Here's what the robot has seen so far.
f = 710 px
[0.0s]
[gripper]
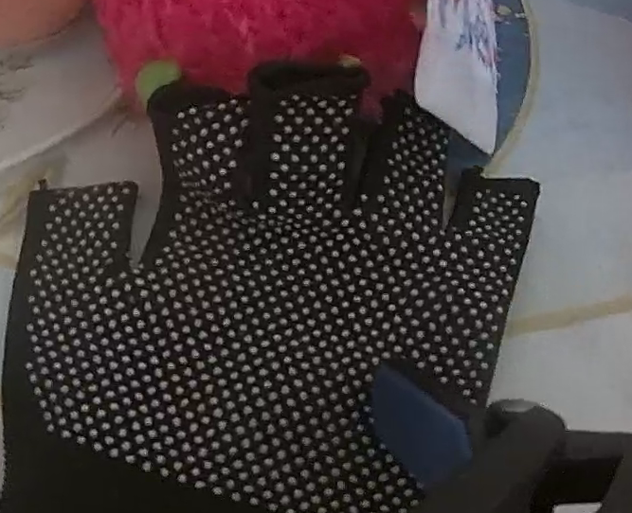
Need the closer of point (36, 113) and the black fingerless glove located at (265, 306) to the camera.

the black fingerless glove located at (265, 306)

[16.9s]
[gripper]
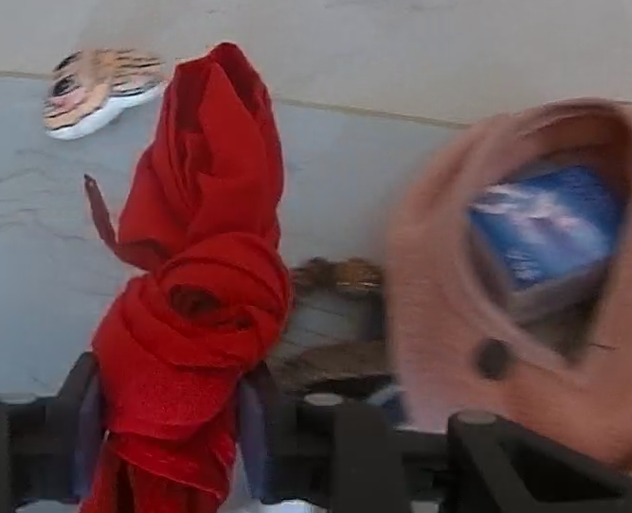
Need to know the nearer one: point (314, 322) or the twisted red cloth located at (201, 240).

the twisted red cloth located at (201, 240)

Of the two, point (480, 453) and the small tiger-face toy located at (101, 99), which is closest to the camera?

point (480, 453)

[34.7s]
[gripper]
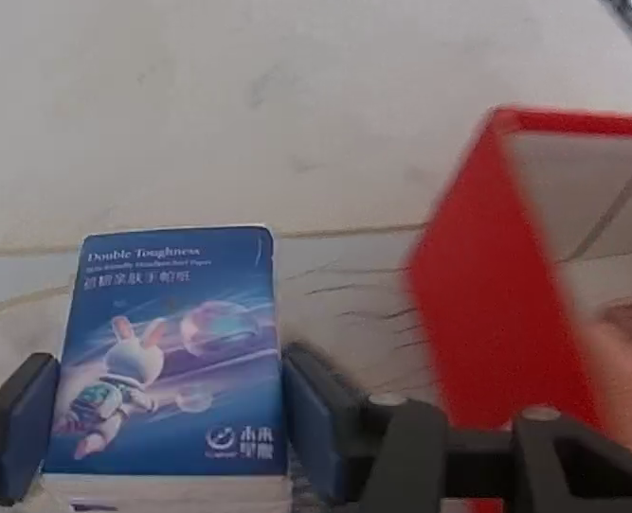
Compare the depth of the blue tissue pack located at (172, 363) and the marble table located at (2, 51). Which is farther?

the marble table

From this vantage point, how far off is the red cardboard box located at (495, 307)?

about 9.9 in

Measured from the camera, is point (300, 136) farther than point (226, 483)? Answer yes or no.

yes

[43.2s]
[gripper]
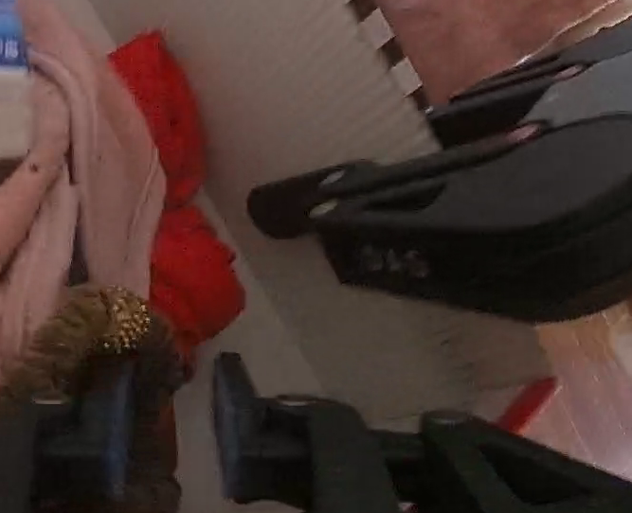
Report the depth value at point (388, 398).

about 9.1 in

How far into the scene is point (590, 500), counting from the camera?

about 3.0 in

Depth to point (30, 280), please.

about 5.5 in

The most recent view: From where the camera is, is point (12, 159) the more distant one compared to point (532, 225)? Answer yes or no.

yes

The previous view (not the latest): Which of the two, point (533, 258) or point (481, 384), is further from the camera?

point (481, 384)

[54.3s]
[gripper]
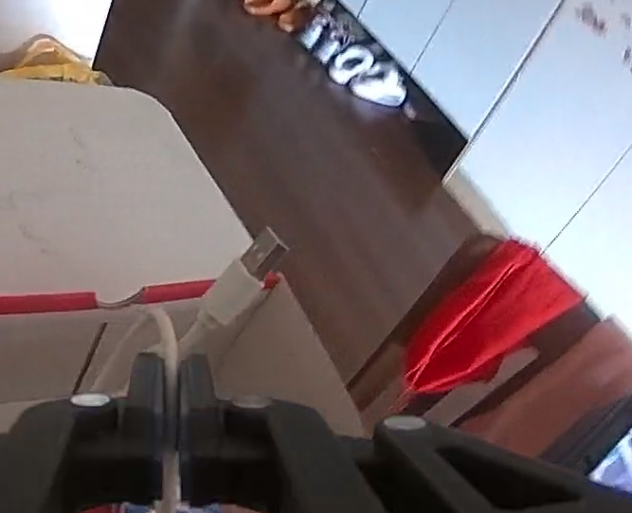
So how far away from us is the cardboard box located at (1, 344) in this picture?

about 12.6 in

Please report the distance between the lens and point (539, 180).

about 76.1 in

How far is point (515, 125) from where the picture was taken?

about 77.4 in

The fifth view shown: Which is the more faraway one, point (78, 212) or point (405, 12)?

point (405, 12)

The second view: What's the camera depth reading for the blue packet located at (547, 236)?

about 10.1 in

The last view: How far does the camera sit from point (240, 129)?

about 77.0 in

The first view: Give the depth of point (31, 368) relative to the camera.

about 6.1 in

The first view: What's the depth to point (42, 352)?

about 6.2 in

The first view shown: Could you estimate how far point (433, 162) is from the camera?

about 7.0 in

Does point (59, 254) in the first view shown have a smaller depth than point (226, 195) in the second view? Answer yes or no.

no

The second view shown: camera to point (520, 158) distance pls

about 11.0 in

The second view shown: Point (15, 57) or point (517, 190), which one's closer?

point (517, 190)

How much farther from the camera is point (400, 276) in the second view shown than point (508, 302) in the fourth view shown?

4.4 in

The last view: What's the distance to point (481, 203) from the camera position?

about 82.7 in

